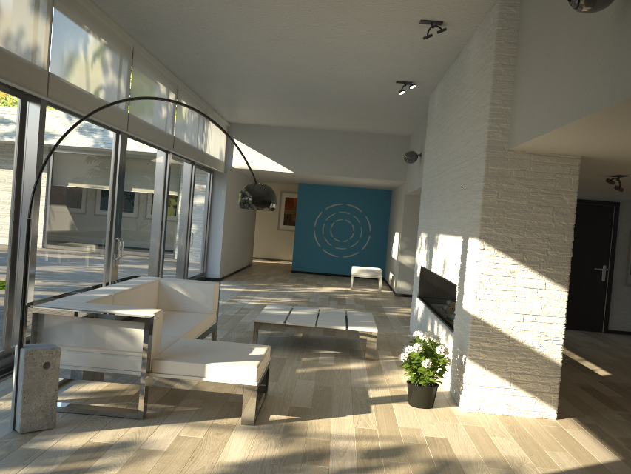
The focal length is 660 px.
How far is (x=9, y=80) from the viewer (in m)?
4.45

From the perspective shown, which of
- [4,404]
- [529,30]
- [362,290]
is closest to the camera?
[4,404]

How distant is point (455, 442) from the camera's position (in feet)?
13.6

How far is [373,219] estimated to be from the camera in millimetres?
15980

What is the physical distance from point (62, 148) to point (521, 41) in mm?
3747

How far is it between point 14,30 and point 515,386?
434 centimetres

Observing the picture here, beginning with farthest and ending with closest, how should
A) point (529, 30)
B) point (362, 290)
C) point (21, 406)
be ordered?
point (362, 290), point (529, 30), point (21, 406)

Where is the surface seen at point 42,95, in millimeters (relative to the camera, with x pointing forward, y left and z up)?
(4917, 2039, 1053)

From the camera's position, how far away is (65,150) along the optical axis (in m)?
5.58

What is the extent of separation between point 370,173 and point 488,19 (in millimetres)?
7467

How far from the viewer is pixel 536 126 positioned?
4115 mm

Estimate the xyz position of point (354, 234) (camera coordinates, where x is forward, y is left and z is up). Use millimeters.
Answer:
(16002, -958, 63)

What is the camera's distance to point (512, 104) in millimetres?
4782

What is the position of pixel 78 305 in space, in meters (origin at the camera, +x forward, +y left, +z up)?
(4.27, 1.54, -0.44)

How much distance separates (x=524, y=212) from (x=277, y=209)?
50.3 ft

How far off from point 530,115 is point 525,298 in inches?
54.0

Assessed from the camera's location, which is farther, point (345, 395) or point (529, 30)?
point (345, 395)

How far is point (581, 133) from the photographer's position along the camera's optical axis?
150 inches

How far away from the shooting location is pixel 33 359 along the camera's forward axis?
369 cm

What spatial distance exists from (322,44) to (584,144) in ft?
10.1

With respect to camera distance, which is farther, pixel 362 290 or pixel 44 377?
pixel 362 290

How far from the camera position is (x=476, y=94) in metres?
5.35
